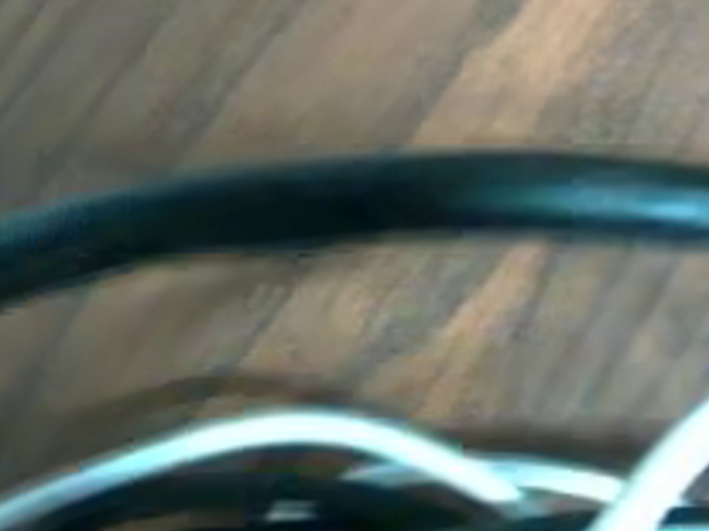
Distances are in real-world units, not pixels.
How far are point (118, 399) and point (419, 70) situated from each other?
61 millimetres

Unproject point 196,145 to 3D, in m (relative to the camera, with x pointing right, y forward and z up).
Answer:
(-0.022, 0.158, 0.017)

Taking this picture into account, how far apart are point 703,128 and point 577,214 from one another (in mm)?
99

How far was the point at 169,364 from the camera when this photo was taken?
0.149 meters

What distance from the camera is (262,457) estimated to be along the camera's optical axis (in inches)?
5.45

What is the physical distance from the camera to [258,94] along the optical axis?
6.23 inches

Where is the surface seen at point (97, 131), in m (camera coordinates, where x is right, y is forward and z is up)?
(-0.037, 0.161, 0.019)

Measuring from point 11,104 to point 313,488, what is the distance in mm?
78

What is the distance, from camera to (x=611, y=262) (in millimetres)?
144

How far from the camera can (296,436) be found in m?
0.130

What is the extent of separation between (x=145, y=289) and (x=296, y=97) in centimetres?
3.4

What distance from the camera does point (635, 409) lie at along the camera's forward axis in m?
0.138

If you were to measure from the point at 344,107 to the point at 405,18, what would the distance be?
0.051 ft

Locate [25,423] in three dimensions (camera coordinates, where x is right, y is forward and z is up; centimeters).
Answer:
(-4.5, 15.0, -2.1)

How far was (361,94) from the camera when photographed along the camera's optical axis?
15.6cm

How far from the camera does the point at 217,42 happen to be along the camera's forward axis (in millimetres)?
162

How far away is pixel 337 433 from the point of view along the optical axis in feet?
0.415

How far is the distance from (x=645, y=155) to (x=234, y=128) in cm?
5.6
